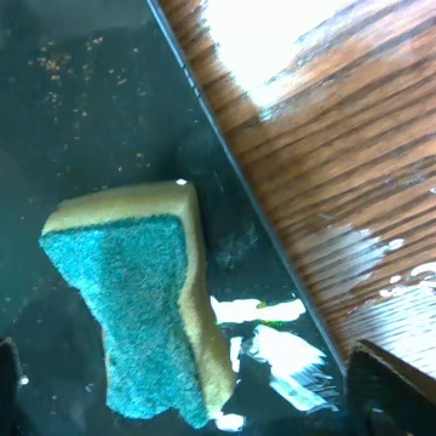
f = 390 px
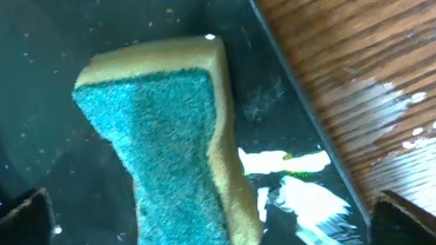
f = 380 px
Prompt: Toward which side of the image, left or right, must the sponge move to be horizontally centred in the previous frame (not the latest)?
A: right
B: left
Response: A

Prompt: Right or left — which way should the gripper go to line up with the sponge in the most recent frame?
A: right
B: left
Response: B

